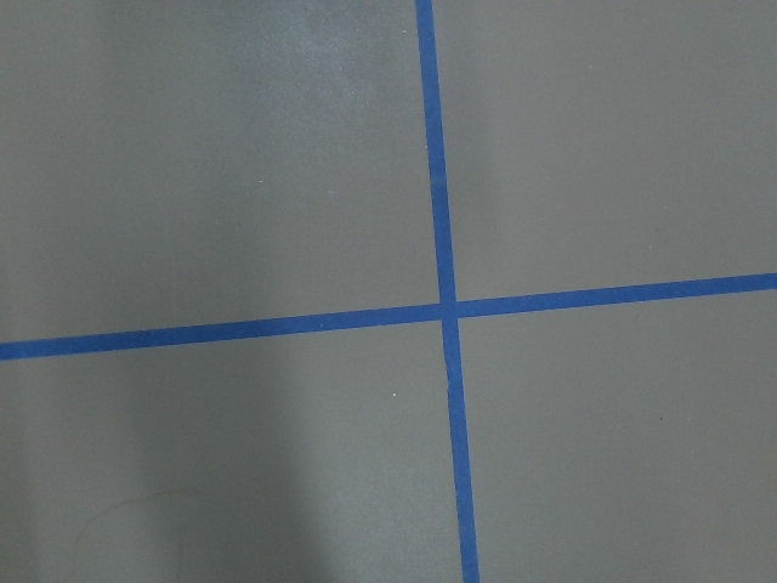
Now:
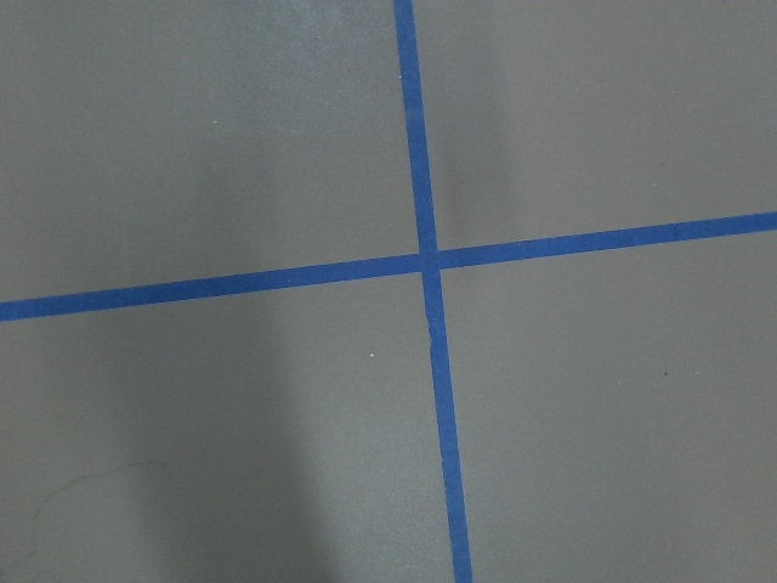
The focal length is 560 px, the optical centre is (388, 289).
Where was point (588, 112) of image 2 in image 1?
[592, 182]
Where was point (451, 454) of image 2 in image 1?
[464, 489]
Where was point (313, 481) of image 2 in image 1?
[337, 511]
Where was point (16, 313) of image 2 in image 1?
[71, 349]
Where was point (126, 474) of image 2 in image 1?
[164, 500]
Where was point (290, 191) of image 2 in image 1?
[326, 244]
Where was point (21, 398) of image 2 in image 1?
[71, 427]
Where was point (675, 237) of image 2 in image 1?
[669, 294]
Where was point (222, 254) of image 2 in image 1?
[262, 299]
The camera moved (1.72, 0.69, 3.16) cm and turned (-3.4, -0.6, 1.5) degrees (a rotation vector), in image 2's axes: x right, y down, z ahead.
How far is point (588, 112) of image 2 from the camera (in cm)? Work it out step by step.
Match in image 1: (592, 182)
Lens distortion: small
Corrected for the turn = (592, 182) rotated by (3.4, 0.6, -1.5) degrees = (598, 141)
Parallax in y = 141 − 112 = 29 px
Pixels from centre = 141 − 289 = -148 px
Depth = (focal length × move down − pixels from centre × move ahead) / parallax = (560 × 0.69 − (-148) × 3.16) / 29 = (386.4 − (-467.68)) / 29 = 854.08 / 29 = 29.5 cm
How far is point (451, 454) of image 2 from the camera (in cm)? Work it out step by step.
Match in image 1: (464, 489)
Lens distortion: small
Corrected for the turn = (464, 489) rotated by (3.4, 0.6, -1.5) degrees = (473, 450)
Parallax in x = 473 − 451 = 22 px
Pixels from centre = 473 − 388 = 85 px
Depth = (focal length × move right − pixels from centre × move ahead) / parallax = (560 × 1.72 − 85 × 3.16) / 22 = (963.2 − 268.6) / 22 = 694.6 / 22 = 31.6 cm
